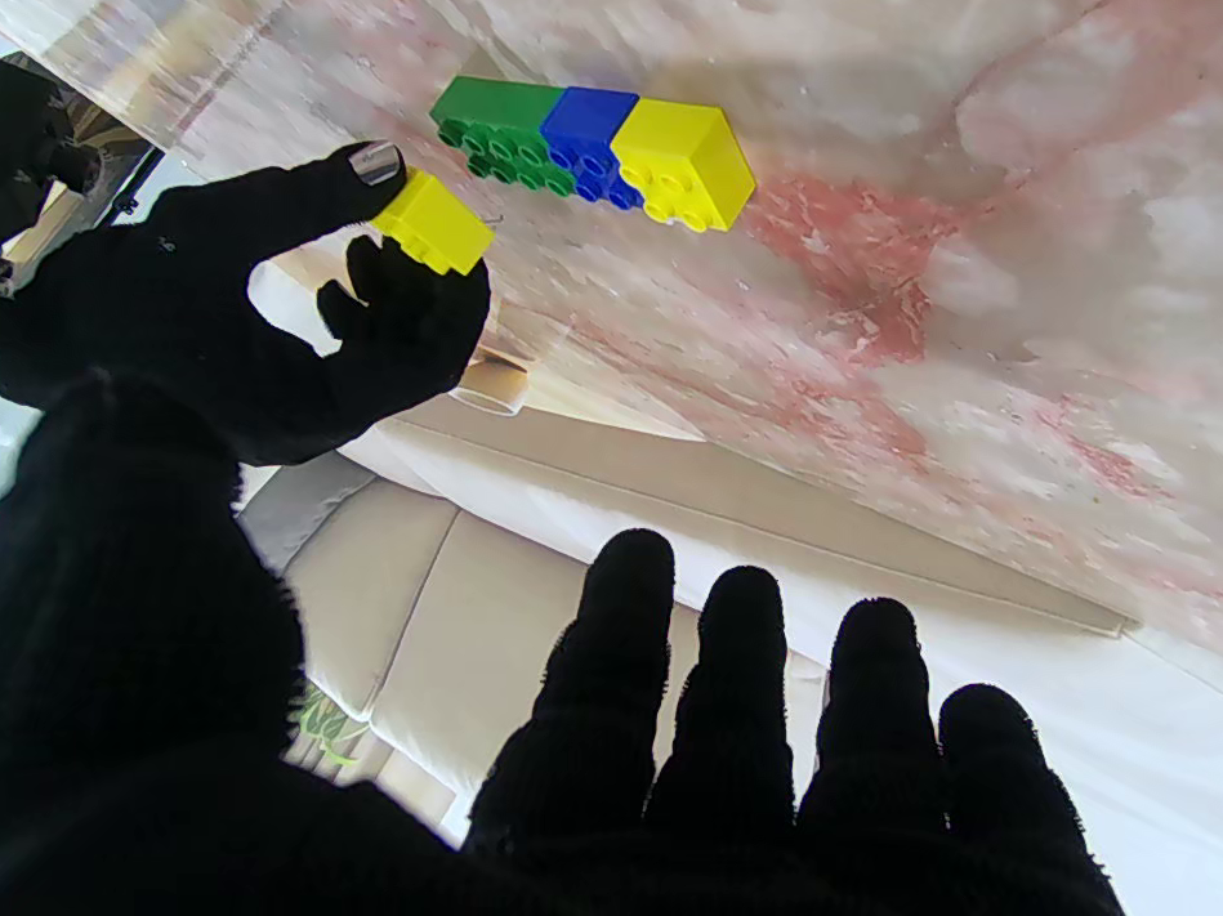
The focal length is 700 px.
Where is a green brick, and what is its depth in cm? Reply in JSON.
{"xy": [491, 112], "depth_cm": 24.2}
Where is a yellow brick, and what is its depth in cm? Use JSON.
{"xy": [674, 144], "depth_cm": 20.3}
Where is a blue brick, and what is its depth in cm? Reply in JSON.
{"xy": [588, 115], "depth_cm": 22.0}
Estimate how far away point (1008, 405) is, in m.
0.278
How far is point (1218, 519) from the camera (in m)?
0.278
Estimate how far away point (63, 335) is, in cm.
21.4
